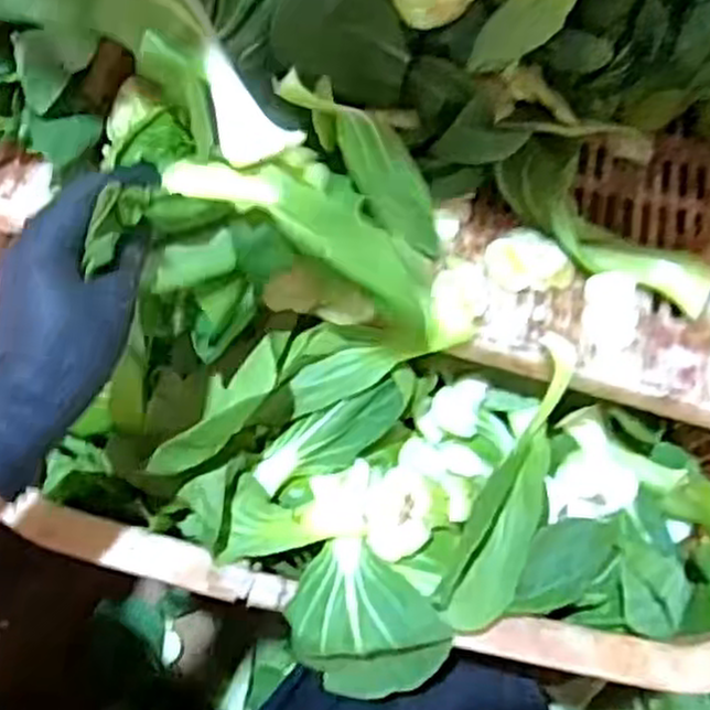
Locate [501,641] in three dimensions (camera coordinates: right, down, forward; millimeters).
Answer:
(76, 152, 466)

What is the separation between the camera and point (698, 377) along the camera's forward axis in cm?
50.8

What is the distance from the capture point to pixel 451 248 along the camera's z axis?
524mm

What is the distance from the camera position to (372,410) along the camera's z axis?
0.495 metres

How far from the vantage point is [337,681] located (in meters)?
0.483

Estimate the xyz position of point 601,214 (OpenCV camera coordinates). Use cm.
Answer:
(16.2, -9.5, 57.0)

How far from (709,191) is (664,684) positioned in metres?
0.313

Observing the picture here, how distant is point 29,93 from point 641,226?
1.314 ft

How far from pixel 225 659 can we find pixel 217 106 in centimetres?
69.8

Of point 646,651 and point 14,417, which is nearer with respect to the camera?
point 14,417

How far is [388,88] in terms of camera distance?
1.653ft

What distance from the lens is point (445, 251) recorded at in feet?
1.712

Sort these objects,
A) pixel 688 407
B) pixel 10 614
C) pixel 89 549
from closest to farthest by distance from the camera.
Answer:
pixel 89 549
pixel 688 407
pixel 10 614

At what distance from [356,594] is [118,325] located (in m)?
0.193

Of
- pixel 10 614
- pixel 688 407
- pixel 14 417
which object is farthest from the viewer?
pixel 10 614

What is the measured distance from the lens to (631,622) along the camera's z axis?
53.4 cm

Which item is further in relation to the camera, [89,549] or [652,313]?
[652,313]

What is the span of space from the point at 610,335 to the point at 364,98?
0.673ft

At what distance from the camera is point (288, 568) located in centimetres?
50.0

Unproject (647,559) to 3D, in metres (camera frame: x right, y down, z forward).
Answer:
(0.176, 0.123, 0.538)

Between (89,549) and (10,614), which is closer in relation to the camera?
(89,549)

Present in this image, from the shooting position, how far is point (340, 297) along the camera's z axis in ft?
1.556

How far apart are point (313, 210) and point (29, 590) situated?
0.716m
